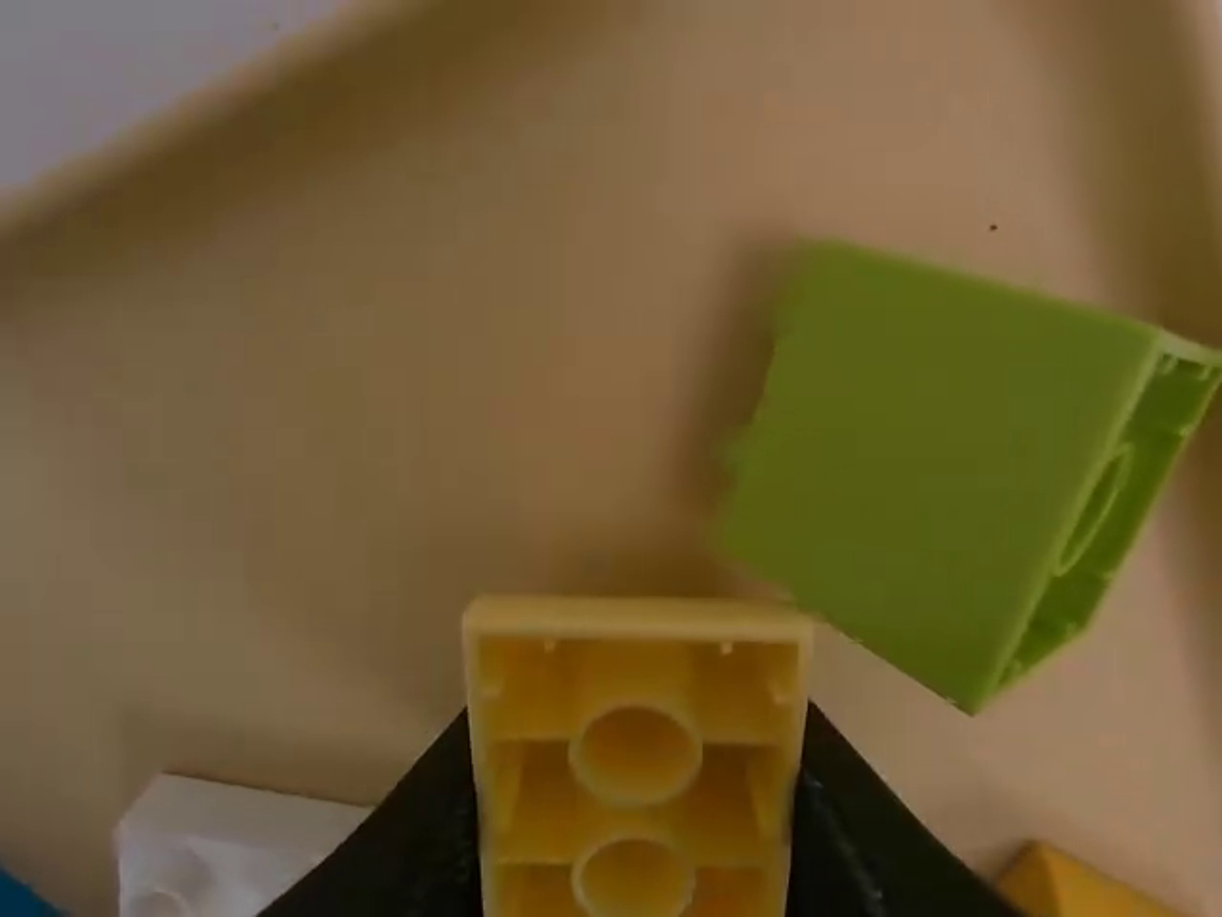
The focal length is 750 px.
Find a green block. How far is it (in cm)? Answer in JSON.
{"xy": [938, 459], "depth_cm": 6.3}
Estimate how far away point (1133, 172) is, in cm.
7.5
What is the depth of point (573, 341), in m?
0.084
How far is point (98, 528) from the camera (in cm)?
9.6
